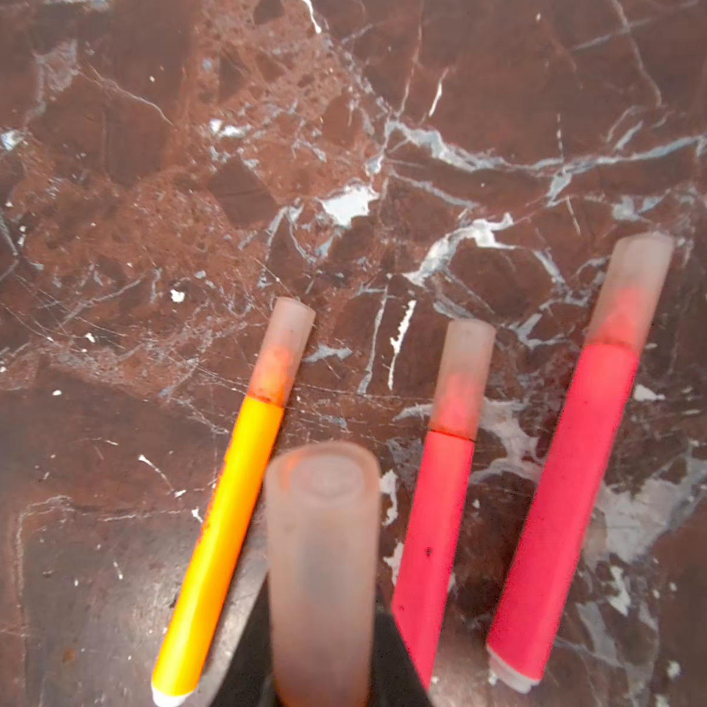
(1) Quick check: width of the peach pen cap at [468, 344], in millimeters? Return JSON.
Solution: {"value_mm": 15}
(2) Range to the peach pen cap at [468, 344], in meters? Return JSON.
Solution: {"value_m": 0.130}
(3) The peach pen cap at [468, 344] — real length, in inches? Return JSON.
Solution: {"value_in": 1.4}
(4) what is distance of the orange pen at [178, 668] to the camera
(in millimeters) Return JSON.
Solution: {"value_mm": 131}
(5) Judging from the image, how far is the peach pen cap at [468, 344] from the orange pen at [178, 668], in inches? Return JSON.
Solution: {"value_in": 5.4}
